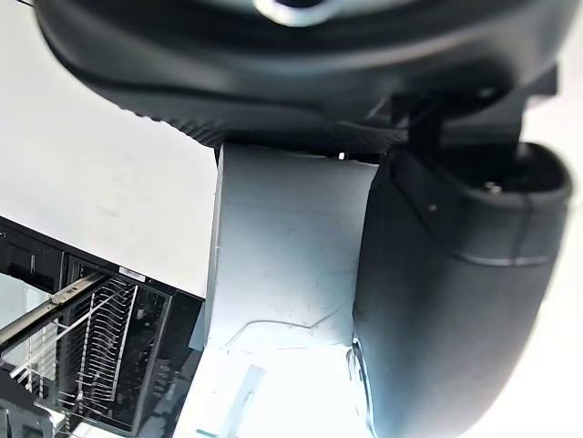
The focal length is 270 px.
[request] Along the viewing direction, how far away is pixel column 269, row 234? Answer in a sentence.
[reply] Measured from the camera, pixel column 269, row 234 is 7.7 cm away.
[request] which of pixel column 331, row 218 and pixel column 395, row 26 does the camera see from farther away
Answer in a sentence.
[reply] In this photo, of pixel column 331, row 218 and pixel column 395, row 26, the more distant one is pixel column 331, row 218.
[request] is pixel column 422, row 190 behind pixel column 373, row 380 depth-wise
Yes or no?
[reply] no
[request] So is pixel column 413, row 110 further from the camera than 11 cm, would you say? Yes or no?
[reply] no
[request] What depth would a depth sensor at the camera report for pixel column 378, row 288? Answer in a sentence.
[reply] The image puts pixel column 378, row 288 at a depth of 6.4 cm.
